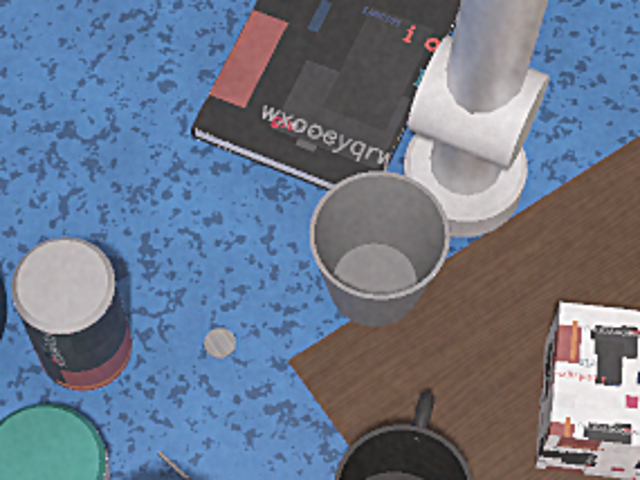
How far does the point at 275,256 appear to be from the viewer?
3.915 ft

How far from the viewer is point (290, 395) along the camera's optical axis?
1.152 meters

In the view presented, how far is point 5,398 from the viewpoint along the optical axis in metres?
1.149

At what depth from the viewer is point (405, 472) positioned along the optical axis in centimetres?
112.4

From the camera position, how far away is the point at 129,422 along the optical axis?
1.143 metres

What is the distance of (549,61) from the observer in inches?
49.47

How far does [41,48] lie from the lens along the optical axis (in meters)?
1.260

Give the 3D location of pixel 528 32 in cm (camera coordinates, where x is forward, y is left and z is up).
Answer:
(100.8, -12.1, 12.1)

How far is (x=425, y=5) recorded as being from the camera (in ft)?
4.125

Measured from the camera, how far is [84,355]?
42.69 inches
